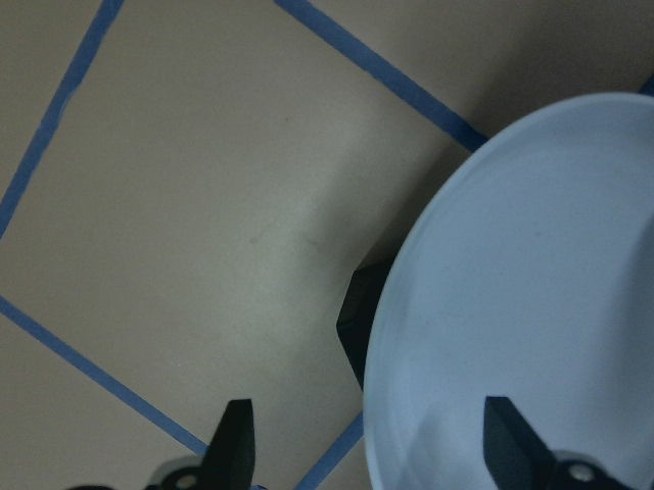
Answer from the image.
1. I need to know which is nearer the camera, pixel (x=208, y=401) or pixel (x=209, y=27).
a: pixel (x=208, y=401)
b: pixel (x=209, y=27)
b: pixel (x=209, y=27)
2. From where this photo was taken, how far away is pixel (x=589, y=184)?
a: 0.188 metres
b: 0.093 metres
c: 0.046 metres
a: 0.188 metres
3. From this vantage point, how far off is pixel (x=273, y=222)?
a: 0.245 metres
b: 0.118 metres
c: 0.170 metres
a: 0.245 metres
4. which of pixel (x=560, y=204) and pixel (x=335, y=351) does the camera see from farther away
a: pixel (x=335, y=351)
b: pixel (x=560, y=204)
a: pixel (x=335, y=351)
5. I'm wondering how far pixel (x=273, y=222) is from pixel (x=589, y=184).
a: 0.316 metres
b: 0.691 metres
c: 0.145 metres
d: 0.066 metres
c: 0.145 metres
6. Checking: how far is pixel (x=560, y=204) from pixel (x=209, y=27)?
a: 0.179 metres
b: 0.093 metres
a: 0.179 metres
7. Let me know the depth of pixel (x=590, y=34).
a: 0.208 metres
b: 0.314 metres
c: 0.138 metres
a: 0.208 metres
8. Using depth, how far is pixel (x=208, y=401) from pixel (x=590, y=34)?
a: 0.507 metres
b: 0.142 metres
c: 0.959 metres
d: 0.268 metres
d: 0.268 metres
